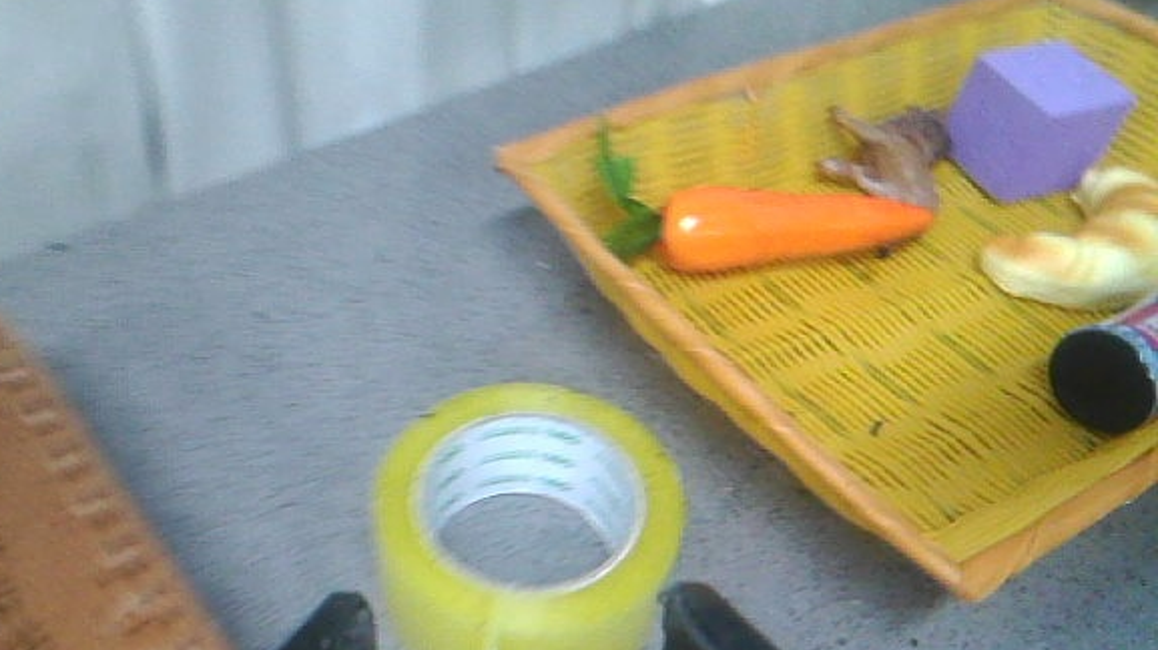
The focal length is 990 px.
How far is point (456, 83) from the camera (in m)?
0.621
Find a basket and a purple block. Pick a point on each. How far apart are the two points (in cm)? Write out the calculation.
Basket: at (888, 374), depth ≈ 45.9 cm
Purple block: at (1034, 113), depth ≈ 51.5 cm
Offset in the image plane ≈ 16.7 cm
Depth offset = 51.5 − 45.9 = 5.6 cm
Total distance = √(offset in the image plane² + depth offset²) = √(16.7² + 5.6²) = 17.6 cm
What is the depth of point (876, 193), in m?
0.510
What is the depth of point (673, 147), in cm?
49.4
